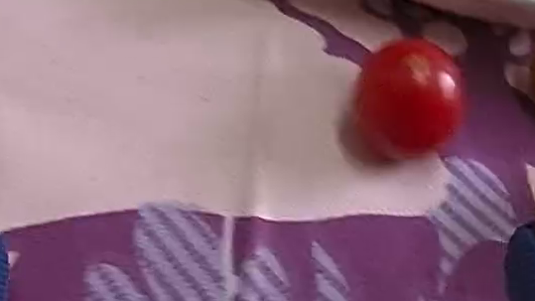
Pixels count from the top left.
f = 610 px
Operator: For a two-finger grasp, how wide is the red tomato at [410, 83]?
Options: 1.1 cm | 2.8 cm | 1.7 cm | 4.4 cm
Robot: 2.8 cm
